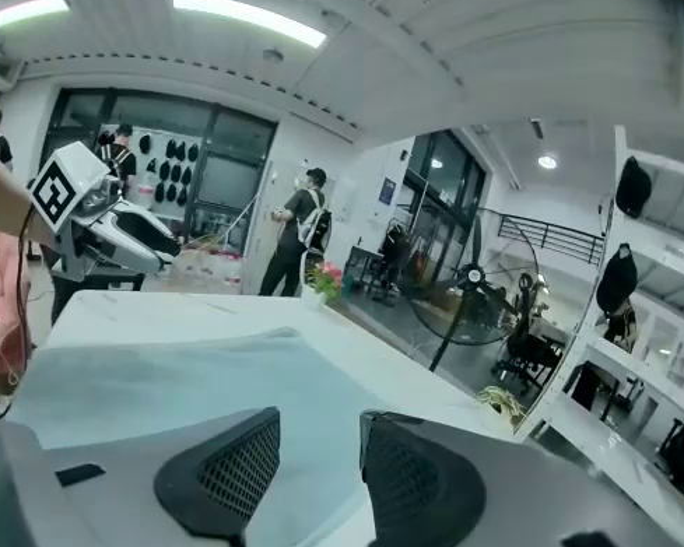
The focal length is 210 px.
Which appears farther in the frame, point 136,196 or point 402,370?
point 136,196

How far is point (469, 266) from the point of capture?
44.95 inches

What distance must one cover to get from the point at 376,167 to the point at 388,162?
11.30 inches

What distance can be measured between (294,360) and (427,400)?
26.5 cm

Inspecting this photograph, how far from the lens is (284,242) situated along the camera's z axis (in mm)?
2127

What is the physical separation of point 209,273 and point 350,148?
9.513 feet

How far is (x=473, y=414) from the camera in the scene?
336 millimetres

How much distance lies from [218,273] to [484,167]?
7.41 meters

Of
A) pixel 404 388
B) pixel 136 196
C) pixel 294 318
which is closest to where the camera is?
pixel 404 388

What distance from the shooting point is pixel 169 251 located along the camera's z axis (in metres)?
0.25

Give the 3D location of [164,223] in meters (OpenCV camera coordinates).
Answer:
(-2.526, -0.826, 2.471)

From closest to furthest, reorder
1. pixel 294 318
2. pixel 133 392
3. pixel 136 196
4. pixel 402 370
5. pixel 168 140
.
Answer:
pixel 133 392 < pixel 402 370 < pixel 294 318 < pixel 136 196 < pixel 168 140

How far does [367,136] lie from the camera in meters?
3.17

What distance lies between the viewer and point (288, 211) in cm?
210.3

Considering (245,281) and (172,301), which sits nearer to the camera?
(172,301)

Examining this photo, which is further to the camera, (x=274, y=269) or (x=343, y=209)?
(x=343, y=209)

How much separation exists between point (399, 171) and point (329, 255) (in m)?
2.29

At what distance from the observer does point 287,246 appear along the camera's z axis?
83.49 inches

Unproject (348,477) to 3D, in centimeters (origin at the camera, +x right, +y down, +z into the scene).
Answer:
(1.3, 20.7, 15.8)

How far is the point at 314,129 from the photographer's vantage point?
2984 mm

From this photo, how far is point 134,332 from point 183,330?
0.09 meters

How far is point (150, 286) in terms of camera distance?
1.91 m

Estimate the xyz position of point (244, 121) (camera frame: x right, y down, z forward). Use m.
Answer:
(-1.413, -2.389, 2.754)
